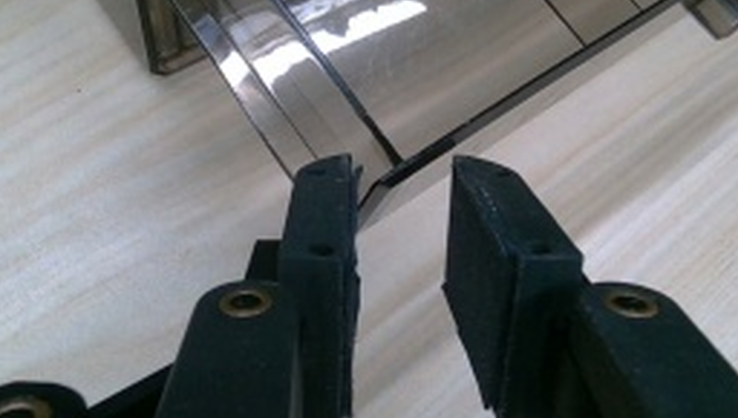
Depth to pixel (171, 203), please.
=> 6.0 inches
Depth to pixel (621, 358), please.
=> 2.5 inches
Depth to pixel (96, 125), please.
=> 6.1 inches
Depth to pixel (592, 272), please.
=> 6.5 inches
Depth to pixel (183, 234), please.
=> 5.9 inches
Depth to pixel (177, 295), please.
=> 5.7 inches
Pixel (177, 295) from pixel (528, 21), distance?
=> 5.2 inches
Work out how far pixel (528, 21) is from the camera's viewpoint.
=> 7.7 inches
